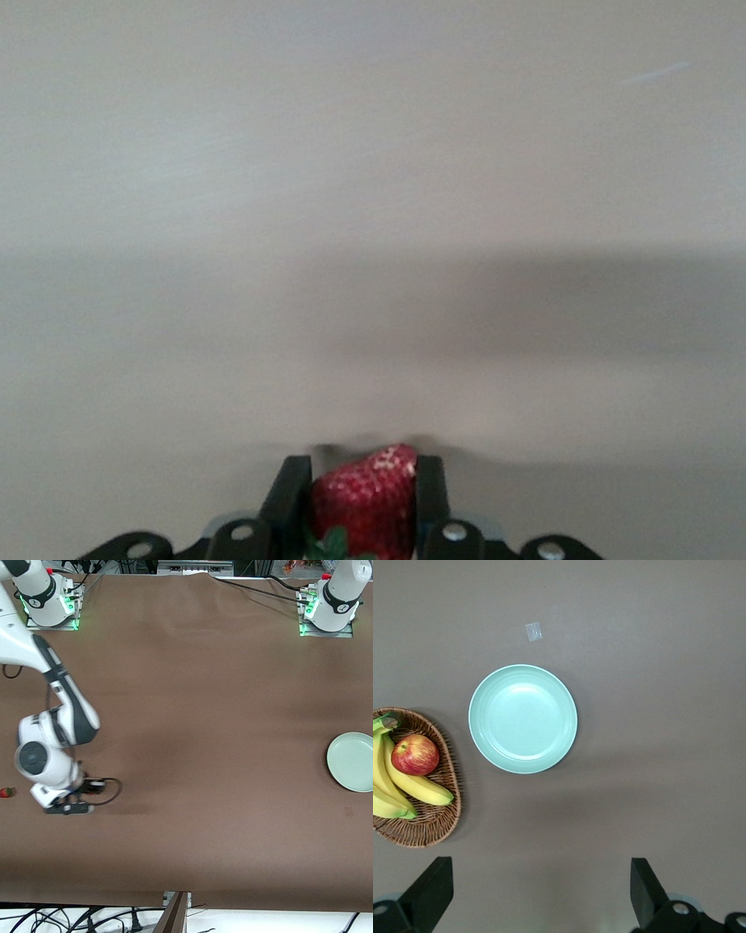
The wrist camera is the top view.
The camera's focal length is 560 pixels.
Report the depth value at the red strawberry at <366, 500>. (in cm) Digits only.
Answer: 13.6
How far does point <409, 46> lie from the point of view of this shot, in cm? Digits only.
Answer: 15.5
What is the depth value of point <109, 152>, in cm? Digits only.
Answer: 17.0
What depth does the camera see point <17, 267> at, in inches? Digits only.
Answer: 7.0
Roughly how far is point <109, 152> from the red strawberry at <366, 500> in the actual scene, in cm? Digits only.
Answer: 12.4
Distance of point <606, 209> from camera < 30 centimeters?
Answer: yes
